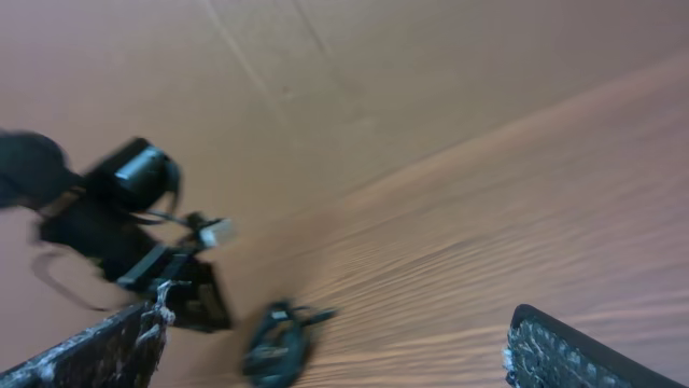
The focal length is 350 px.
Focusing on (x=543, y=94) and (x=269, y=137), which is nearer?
(x=543, y=94)

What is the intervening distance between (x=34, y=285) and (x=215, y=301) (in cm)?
76.0

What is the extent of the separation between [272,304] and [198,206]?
1.376ft

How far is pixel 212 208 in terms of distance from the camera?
0.814m

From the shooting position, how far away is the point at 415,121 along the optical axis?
596 millimetres

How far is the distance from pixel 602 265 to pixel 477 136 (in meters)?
0.339

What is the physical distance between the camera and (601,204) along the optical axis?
322mm

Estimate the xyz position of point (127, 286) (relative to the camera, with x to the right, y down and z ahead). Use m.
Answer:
(-0.209, 0.092, 0.339)

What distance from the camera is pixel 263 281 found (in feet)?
1.899

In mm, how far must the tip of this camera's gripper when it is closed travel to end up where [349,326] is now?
304

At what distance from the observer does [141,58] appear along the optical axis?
25.94 inches

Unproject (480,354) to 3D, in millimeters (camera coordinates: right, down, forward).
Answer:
(108, 126, 270)

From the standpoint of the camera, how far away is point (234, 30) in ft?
1.936

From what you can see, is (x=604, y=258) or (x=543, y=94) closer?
(x=604, y=258)

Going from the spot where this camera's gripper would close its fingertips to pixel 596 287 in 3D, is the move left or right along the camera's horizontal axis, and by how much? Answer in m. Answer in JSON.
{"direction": "right", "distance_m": 0.193}

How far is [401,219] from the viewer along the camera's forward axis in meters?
0.498

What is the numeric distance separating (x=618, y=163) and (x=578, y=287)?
16.3 centimetres

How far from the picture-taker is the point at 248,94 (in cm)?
64.4

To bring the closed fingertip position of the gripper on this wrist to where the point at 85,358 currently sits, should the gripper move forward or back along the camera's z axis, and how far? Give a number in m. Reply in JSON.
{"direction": "back", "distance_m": 0.029}

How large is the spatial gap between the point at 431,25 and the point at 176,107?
0.504 metres

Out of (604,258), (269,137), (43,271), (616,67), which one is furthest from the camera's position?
(43,271)

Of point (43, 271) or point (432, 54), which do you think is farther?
point (43, 271)

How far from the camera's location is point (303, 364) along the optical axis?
369mm

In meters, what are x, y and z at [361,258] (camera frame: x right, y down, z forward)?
(0.026, 0.089, 0.474)

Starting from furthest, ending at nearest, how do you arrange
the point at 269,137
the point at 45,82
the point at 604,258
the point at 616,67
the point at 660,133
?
the point at 45,82 > the point at 269,137 > the point at 616,67 > the point at 660,133 > the point at 604,258

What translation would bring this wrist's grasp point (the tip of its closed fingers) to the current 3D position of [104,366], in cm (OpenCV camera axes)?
(-4.8, 0.1, -2.5)

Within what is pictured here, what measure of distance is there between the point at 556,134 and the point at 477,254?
0.221 metres
